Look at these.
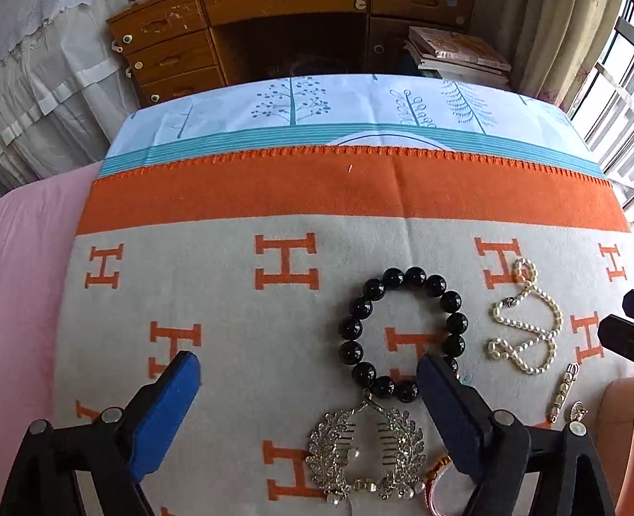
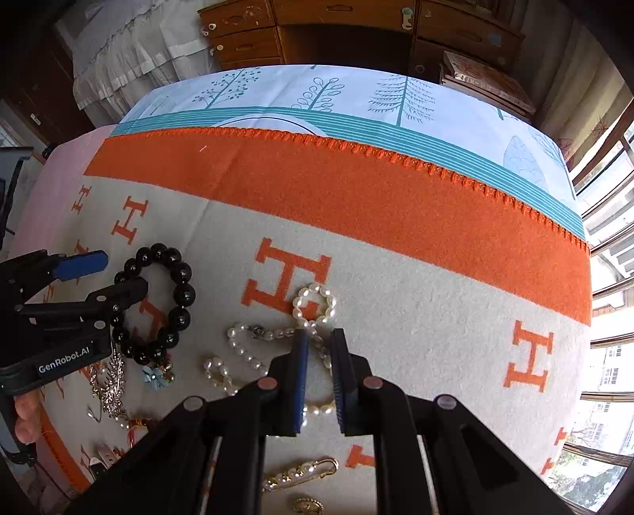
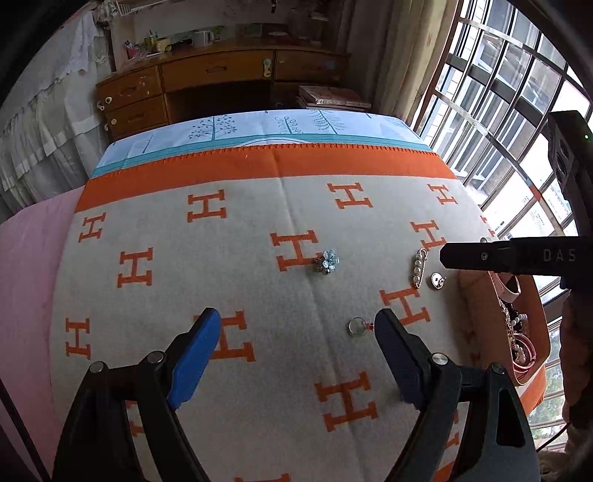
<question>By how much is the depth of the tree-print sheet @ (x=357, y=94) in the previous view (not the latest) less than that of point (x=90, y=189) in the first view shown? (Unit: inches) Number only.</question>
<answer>3.0</answer>
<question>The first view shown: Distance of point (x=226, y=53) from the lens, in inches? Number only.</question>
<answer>32.3</answer>
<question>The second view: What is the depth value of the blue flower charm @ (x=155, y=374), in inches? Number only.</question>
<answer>4.7</answer>
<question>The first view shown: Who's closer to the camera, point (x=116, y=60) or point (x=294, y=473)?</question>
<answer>point (x=294, y=473)</answer>
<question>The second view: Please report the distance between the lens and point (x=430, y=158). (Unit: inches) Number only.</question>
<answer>6.1</answer>
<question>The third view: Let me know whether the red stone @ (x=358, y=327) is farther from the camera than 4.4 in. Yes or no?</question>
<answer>yes</answer>
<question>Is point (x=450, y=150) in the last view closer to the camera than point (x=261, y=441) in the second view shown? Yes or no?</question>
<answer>no</answer>
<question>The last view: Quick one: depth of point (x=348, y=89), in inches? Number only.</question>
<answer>31.2</answer>
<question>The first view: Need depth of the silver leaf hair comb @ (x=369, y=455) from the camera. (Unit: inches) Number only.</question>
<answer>6.1</answer>
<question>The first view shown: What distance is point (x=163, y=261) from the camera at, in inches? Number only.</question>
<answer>8.6</answer>
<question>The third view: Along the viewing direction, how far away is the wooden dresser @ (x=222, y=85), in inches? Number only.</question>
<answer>31.2</answer>
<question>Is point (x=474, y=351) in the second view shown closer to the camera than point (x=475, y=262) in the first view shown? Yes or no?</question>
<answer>yes</answer>
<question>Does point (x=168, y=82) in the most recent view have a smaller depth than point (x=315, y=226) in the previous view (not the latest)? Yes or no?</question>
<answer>no</answer>
